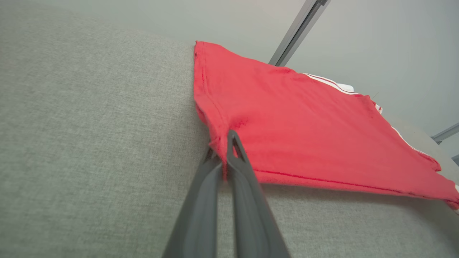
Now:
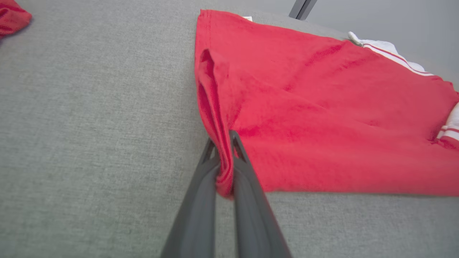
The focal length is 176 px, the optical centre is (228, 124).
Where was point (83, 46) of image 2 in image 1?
[50, 95]
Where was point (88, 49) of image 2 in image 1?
[55, 100]
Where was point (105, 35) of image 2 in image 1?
[80, 83]
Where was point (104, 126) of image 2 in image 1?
[62, 213]
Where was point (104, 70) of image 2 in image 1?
[72, 129]
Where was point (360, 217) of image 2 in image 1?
out of view
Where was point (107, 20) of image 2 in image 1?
[84, 65]
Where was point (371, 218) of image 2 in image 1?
out of view
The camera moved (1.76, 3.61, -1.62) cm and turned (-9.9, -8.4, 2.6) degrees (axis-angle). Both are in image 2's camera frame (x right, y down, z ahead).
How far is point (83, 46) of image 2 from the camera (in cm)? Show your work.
In image 1: (50, 95)
Lens distortion: too large to triangulate
Depth by eye: about 17.5 cm
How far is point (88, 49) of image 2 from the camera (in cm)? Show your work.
In image 1: (55, 100)
Lens distortion: too large to triangulate
Depth by eye: about 17.3 cm
